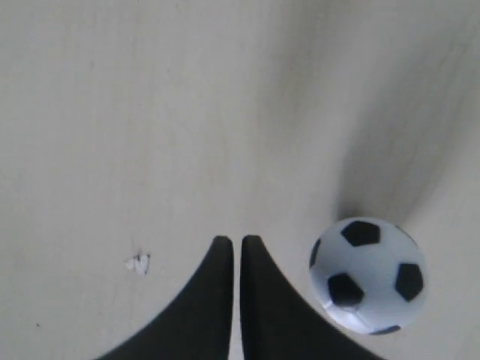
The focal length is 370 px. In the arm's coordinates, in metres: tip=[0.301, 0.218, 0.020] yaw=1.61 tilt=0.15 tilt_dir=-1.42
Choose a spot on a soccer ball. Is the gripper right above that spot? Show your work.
Soccer ball: at (367, 265)
Spot straight below the gripper: (245, 229)
Offset right in the picture ≈ 0.037 m
Offset up in the picture ≈ 0.012 m (measured parallel to the ground, though from here the point appears below the landing spot)
Picture right, in the arm's axes = (cos(yaw), sin(yaw)) = (cos(1.61), sin(1.61)) = (-0.039, 0.999)
Picture up, in the arm's axes = (-sin(yaw), cos(yaw)) = (-0.999, -0.039)
Move = offset right × picture right + offset up × picture up = 0.037 × (-0.039, 0.999) + 0.012 × (-0.999, -0.039) = (-0.013, 0.036) m
Target = tip + move = (0.301, 0.218) + (-0.013, 0.036) = (0.288, 0.254) m
Distance to move = √((-0.013)² + 0.036²) = 0.038 m
Lined up (within 0.02 m)? 0.038 ≥ 0.02, so no
